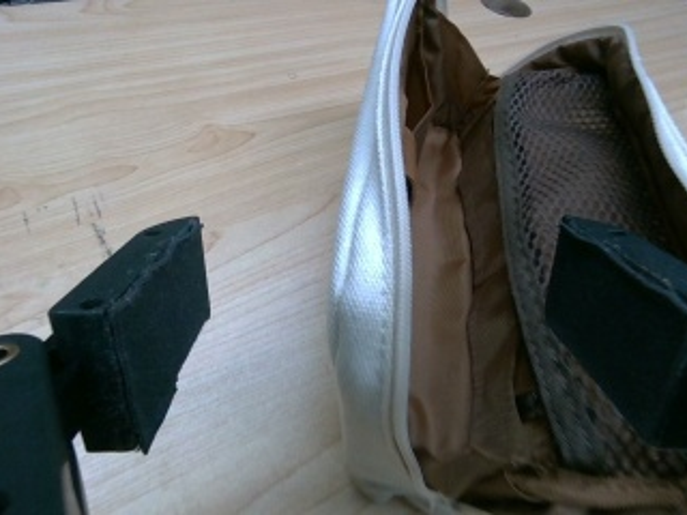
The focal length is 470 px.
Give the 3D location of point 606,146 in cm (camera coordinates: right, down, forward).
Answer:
(11.1, -4.7, 19.4)

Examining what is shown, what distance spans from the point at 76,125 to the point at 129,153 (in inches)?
1.45

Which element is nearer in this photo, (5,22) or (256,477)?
(256,477)

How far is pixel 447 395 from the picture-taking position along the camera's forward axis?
0.585ft

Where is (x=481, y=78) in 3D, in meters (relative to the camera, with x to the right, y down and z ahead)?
(0.075, -0.098, 0.252)

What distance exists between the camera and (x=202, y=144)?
0.254 m

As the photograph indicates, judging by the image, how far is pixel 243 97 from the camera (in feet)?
0.938

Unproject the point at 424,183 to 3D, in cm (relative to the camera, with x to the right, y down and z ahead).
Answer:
(4.2, -3.9, 24.5)

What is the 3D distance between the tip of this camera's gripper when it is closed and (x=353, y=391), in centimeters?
3.0

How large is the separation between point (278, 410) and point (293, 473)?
22 mm

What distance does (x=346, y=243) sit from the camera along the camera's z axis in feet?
0.331

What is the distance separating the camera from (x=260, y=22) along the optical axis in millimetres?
346

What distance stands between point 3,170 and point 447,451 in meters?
0.237

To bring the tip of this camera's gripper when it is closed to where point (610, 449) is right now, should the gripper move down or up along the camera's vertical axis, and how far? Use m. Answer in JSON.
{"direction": "down", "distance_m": 0.052}

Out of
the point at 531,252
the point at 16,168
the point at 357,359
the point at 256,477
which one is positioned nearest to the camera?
the point at 357,359

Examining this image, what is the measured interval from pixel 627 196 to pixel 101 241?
0.219 metres

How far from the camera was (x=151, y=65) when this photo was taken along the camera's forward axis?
293mm

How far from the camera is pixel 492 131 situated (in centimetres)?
23.6

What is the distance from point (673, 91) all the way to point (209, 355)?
1.369 feet

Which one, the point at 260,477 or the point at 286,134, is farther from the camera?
the point at 286,134

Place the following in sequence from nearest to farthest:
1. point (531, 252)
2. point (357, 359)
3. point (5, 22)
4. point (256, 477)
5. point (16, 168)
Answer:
point (357, 359)
point (256, 477)
point (531, 252)
point (16, 168)
point (5, 22)

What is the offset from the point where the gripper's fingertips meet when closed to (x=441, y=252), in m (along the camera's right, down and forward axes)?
(0.035, -0.005, 0.109)

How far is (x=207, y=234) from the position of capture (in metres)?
0.217

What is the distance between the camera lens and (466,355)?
0.189 meters

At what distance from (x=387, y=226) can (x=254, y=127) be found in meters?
0.194

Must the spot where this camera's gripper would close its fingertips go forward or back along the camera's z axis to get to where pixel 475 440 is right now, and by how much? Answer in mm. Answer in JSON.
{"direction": "forward", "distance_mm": 55}

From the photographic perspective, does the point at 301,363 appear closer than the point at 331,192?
Yes
